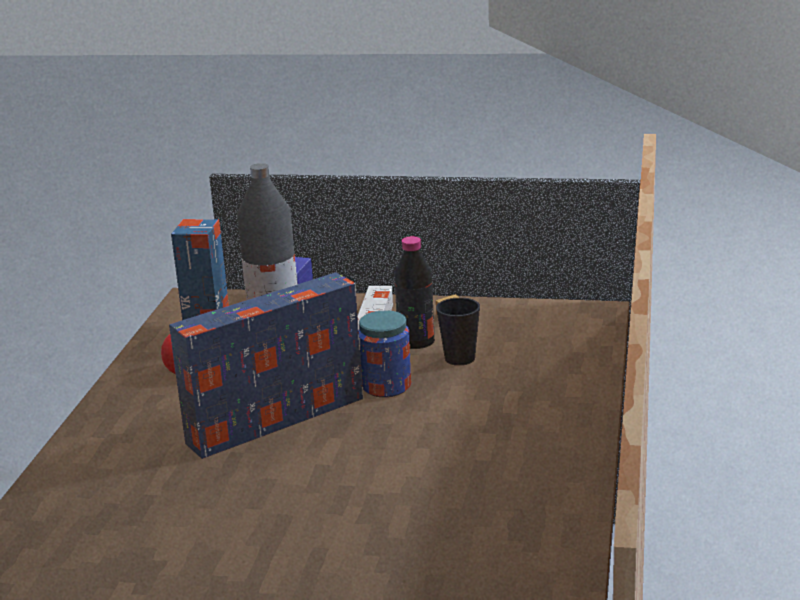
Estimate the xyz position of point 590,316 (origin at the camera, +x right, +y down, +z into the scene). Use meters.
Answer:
(0.329, 0.029, 2.328)

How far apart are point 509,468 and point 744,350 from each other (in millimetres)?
1904

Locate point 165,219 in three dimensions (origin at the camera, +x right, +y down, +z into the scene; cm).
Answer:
(-82.9, -28.5, 476.6)

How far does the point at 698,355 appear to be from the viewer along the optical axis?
11.879 feet

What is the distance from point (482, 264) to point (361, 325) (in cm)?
70.1

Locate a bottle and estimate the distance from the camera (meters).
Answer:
(265, 237), 2.190 meters

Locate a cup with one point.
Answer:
(458, 329)

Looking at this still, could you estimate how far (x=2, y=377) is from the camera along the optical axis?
3715 millimetres

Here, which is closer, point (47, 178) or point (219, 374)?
point (219, 374)

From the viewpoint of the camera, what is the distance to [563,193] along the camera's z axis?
263.0 centimetres

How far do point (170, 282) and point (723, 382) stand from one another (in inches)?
69.37

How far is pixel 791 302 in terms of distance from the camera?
388.9cm

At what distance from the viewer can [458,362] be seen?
218.4cm

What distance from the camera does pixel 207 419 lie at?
1945 mm

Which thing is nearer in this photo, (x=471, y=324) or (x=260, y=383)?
(x=260, y=383)

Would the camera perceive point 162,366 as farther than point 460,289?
No

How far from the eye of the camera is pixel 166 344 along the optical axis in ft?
7.128

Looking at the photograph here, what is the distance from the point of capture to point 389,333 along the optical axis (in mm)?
2055

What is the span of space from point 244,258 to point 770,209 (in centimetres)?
278.5
